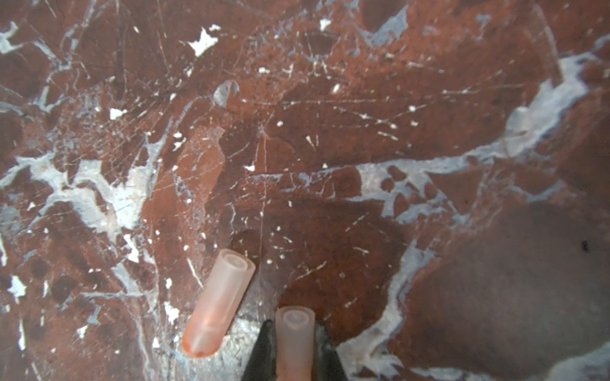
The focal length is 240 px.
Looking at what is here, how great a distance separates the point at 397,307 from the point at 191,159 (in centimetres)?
10.1

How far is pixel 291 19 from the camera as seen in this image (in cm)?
10.0

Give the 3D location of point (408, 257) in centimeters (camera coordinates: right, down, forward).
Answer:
(3.9, 2.4, 9.6)

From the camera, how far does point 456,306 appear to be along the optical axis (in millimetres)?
95

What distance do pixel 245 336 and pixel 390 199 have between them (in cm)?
7.9

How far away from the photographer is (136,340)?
0.346 ft

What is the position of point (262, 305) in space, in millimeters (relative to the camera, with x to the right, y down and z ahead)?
(-18, 45, 100)

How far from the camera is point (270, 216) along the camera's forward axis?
101mm

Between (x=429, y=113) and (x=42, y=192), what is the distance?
0.578 ft

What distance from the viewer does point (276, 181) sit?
101 millimetres

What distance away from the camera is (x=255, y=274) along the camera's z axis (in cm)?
10.1

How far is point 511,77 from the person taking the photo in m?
0.09

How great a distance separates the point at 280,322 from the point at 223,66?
0.327 ft

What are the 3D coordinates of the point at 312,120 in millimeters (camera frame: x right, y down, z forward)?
(3, -26, 100)

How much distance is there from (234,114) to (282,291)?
0.236ft

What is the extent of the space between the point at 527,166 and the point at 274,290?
104 mm

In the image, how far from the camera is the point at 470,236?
0.10m

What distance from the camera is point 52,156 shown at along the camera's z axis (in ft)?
0.36
